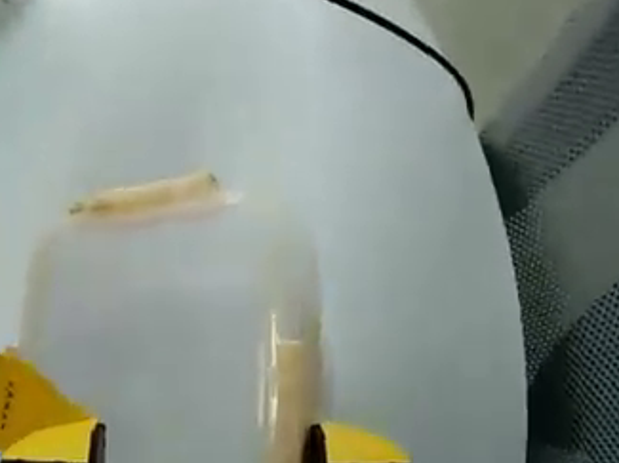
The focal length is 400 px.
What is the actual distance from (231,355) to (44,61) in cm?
36.2

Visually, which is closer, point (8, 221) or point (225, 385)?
point (225, 385)

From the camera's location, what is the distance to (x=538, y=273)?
201 millimetres

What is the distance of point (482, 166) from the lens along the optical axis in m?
0.210

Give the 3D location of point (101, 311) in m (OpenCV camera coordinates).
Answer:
(-0.117, 0.047, 0.206)

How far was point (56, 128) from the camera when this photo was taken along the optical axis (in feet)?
0.910

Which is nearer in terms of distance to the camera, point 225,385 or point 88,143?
point 225,385

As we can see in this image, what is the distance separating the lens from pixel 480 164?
0.210 m

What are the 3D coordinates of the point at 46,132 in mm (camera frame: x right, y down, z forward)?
(-215, -87, 278)

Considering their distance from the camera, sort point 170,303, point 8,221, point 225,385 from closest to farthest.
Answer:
point 225,385 < point 170,303 < point 8,221

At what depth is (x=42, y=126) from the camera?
282 millimetres

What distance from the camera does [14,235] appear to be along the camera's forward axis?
0.790 feet

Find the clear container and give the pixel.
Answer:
(170,420)

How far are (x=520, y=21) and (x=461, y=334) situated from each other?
5.692 feet

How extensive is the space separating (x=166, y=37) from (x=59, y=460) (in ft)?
1.055

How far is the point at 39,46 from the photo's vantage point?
1.131 ft

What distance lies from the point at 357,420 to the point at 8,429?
14.3 centimetres

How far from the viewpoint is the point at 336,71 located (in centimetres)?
25.0
